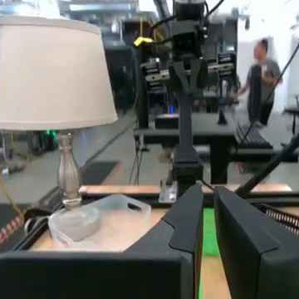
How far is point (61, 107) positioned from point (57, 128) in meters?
0.041

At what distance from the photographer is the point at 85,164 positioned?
3.824 metres

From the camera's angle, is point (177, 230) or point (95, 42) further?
point (95, 42)

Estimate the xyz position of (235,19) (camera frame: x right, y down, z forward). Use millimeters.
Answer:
(1363, -2062, 4125)

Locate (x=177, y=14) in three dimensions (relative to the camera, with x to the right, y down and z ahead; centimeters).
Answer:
(5.6, -25.9, 51.3)

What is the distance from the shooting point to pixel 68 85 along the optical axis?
0.526m

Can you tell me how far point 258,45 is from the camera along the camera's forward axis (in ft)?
12.932

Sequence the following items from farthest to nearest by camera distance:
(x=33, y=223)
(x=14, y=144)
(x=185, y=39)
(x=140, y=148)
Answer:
(x=14, y=144), (x=140, y=148), (x=33, y=223), (x=185, y=39)

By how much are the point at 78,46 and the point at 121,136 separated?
15.649 feet

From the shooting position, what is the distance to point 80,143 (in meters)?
4.967

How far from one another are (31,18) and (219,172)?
0.882 metres

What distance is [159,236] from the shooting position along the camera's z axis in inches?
2.51

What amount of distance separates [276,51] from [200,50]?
14.024 ft

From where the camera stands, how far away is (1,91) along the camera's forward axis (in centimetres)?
52.4

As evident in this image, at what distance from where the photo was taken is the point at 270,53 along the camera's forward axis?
410.4 cm

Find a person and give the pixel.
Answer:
(260, 79)

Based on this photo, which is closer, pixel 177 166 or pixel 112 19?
pixel 177 166

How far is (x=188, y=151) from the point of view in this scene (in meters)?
0.777
